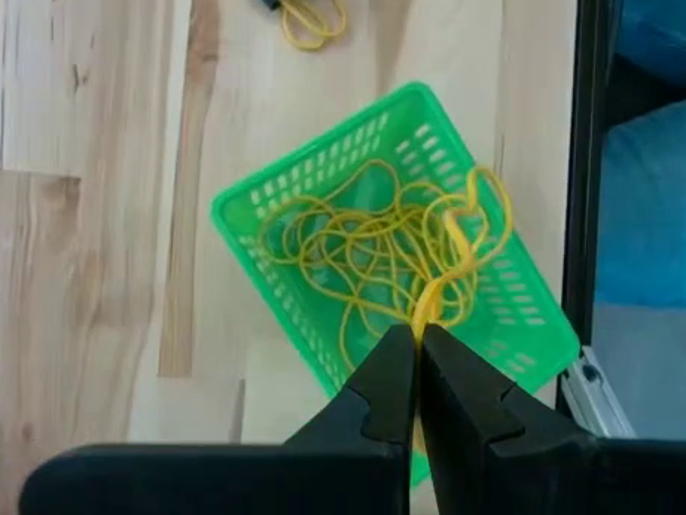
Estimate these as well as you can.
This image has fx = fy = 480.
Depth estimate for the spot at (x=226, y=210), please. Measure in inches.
8.1 inches.
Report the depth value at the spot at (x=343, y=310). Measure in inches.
10.4 inches.
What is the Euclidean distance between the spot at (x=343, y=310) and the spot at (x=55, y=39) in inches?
7.8 inches.
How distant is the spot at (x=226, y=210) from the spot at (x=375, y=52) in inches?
5.3 inches.
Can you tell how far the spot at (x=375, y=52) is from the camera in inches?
10.7 inches.
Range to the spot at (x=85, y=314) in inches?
9.7 inches.
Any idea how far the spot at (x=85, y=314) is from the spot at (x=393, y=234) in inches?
6.4 inches.
